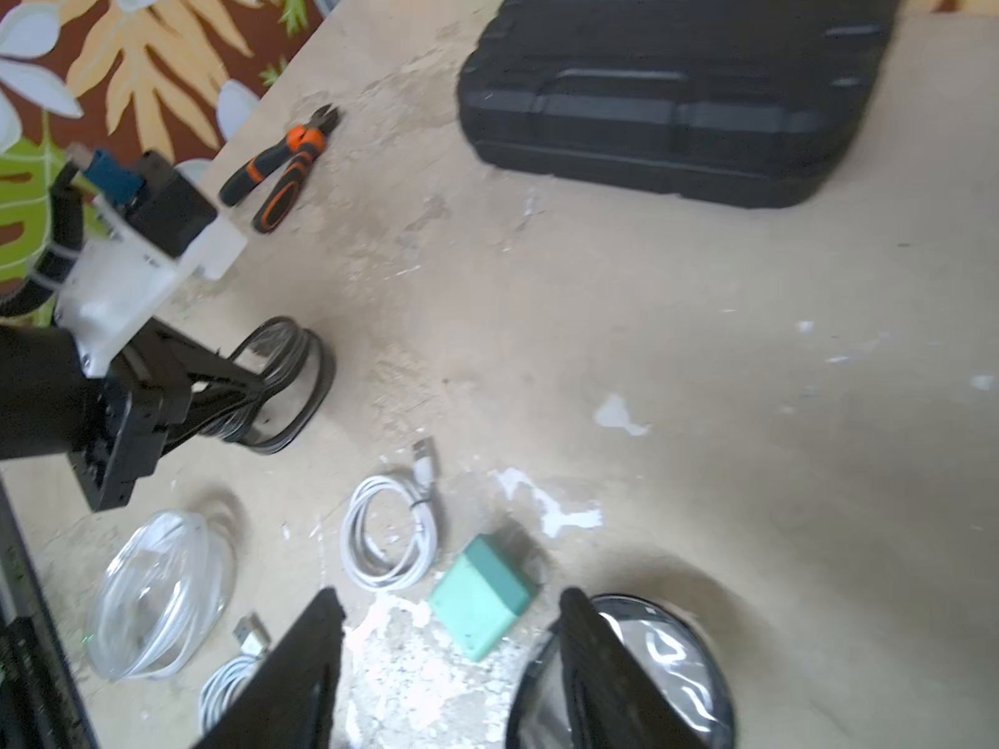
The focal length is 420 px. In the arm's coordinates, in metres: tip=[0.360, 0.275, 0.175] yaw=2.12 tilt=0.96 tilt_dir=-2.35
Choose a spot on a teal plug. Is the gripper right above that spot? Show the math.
Teal plug: at (482, 600)
Spot straight below the gripper: (546, 603)
Gap right in the picture ≈ -0.029 m
Gap up in the picture ≈ 0.002 m
Picture right, in the arm's axes = (cos(yaw), sin(yaw)) = (cos(2.12), sin(2.12)) = (-0.522, 0.853)
Picture up, in the arm's axes = (-sin(yaw), cos(yaw)) = (-0.853, -0.522)
Move = gap right × picture right + gap up × picture up = -0.029 × (-0.522, 0.853) + 0.002 × (-0.853, -0.522) = (0.013, -0.026) m
Target = tip + move = (0.360, 0.275) + (0.013, -0.026) = (0.373, 0.249) m
Length of the move = √(0.013² + (-0.026)²) = 0.029 m
Lined up (within 0.02 m)? 0.029 ≥ 0.02, so no
